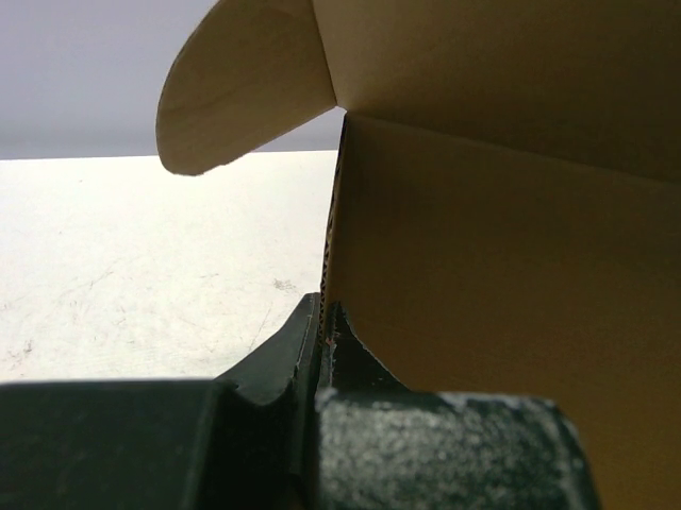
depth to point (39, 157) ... 19.9 inches
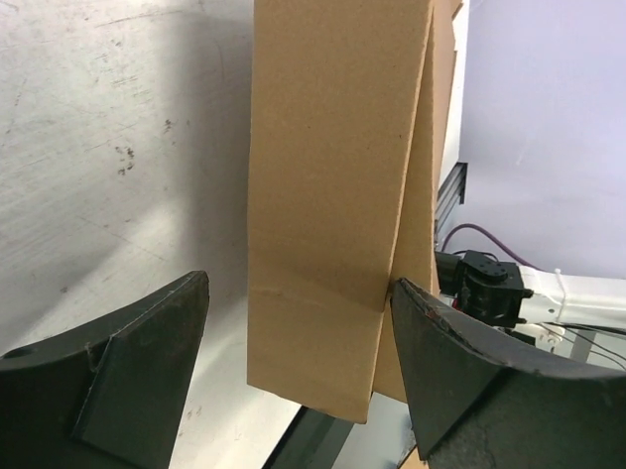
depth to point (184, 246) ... 7.7 inches
